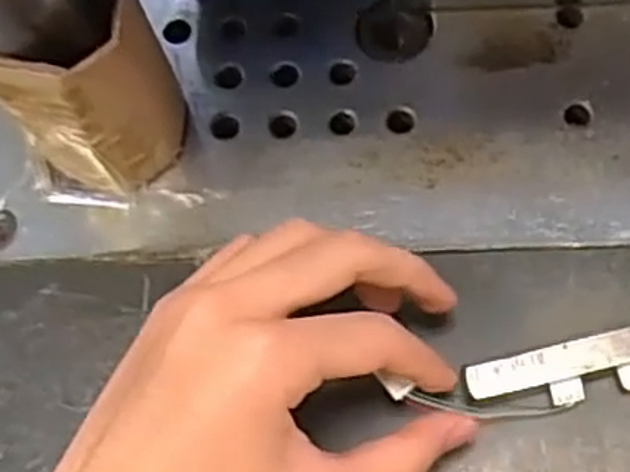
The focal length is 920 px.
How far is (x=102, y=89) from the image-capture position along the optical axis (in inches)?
13.46

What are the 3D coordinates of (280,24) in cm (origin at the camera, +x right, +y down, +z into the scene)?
(-1.4, -9.2, 42.1)

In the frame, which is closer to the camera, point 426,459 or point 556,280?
point 426,459

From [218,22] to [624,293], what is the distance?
214 millimetres

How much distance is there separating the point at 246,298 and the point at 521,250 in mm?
127

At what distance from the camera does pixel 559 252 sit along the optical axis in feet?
1.168

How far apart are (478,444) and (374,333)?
71 millimetres

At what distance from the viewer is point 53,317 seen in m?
0.378

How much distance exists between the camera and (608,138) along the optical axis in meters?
0.374

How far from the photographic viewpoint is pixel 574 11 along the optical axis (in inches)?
15.88

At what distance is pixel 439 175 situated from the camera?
37.9 cm

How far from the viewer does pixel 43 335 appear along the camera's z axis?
1.235 feet

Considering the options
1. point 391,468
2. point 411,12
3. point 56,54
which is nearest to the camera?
point 391,468

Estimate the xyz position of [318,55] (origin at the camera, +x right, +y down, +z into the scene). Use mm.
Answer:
(3, -78, 415)

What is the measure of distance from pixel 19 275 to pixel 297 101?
0.135 metres

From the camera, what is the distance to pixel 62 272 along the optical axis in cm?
38.5

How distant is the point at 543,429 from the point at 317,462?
9.4cm

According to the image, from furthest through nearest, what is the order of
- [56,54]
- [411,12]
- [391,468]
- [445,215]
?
[411,12], [445,215], [56,54], [391,468]

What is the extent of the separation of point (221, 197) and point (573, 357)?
0.158 m

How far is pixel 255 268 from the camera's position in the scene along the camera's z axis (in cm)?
29.6

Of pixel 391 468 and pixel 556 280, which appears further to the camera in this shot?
pixel 556 280

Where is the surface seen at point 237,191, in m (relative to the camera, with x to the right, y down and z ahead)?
(-0.031, -0.018, 0.390)

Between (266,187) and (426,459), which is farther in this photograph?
(266,187)
